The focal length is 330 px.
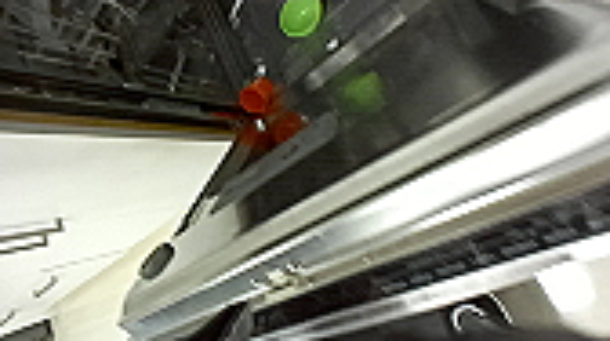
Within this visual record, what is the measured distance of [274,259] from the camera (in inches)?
9.60

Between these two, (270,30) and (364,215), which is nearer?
(364,215)

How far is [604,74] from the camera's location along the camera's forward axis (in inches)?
6.06

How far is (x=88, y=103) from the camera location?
0.553 m

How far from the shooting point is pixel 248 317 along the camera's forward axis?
0.109 metres

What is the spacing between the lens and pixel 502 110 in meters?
0.185

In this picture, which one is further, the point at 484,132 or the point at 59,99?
the point at 59,99

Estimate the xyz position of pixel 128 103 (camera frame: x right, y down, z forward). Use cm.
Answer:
(-33.0, -12.7, 61.6)

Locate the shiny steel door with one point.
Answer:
(426, 172)

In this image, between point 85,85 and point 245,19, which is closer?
point 85,85

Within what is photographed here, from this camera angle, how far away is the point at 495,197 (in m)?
0.188

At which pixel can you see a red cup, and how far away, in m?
[259, 96], 0.760 m

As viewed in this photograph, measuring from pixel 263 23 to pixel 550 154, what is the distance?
82.8cm

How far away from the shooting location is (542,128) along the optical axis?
0.170 metres

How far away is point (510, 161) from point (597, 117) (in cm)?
4.2

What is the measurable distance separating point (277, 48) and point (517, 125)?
0.752 metres

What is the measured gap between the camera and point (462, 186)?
0.190m

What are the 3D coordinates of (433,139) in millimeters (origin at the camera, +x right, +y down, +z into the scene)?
(80, -19, 203)

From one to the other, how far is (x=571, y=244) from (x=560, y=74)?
10.7 cm
